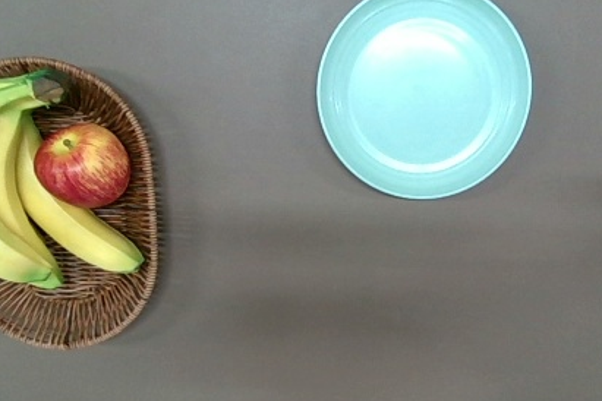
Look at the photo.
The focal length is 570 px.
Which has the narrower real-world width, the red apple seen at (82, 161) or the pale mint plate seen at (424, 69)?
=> the red apple
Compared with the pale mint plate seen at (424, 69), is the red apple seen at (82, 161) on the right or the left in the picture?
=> left
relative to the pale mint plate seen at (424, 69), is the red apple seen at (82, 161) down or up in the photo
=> down
